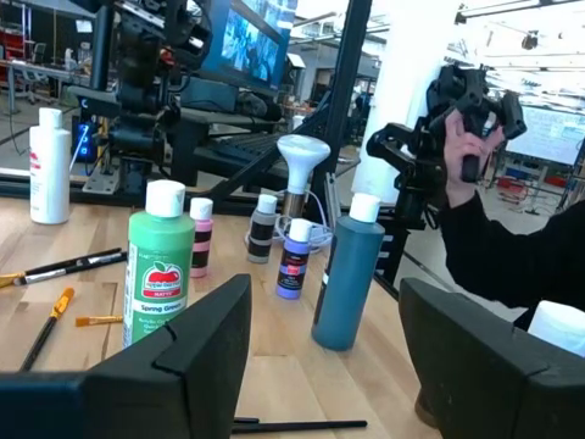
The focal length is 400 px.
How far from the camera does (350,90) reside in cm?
75.1

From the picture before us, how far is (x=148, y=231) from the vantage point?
291 mm

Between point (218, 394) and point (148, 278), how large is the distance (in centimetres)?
23.9

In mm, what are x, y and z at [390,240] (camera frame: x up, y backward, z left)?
(-55, -1017, -252)

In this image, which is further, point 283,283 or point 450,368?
point 283,283

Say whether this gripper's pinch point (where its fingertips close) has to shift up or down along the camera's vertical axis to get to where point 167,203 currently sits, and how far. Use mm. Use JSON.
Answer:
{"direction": "up", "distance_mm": 33}

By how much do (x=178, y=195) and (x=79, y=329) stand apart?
0.581 feet

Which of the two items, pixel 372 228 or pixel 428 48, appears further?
pixel 428 48

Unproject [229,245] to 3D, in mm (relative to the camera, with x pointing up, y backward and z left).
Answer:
(-41, -612, 97)

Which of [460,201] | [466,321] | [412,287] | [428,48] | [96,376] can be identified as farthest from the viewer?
[428,48]

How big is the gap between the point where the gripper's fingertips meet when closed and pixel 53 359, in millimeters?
319

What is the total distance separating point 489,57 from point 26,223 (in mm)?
4763

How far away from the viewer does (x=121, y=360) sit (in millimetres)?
62

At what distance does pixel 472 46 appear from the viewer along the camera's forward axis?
423.3 cm

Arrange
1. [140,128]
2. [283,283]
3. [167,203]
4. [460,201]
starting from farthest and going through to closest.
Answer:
[140,128] > [460,201] > [283,283] > [167,203]

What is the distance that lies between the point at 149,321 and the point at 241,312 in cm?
23.9

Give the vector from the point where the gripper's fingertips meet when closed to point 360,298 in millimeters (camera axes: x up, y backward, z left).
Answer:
(-58, -284, -58)

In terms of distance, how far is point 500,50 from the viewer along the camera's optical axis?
13.652 feet

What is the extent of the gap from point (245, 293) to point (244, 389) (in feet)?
0.907

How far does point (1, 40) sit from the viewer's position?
3505 mm

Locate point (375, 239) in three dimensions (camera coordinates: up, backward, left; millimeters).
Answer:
(-19, -374, -79)

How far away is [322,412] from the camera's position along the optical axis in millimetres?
329

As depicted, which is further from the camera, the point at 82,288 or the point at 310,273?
the point at 310,273

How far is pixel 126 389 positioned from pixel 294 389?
0.334m

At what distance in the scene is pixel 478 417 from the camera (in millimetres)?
70

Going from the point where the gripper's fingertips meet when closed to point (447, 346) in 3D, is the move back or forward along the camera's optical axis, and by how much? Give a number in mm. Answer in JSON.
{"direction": "back", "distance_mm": 30}

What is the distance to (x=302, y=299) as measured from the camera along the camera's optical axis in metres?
0.499
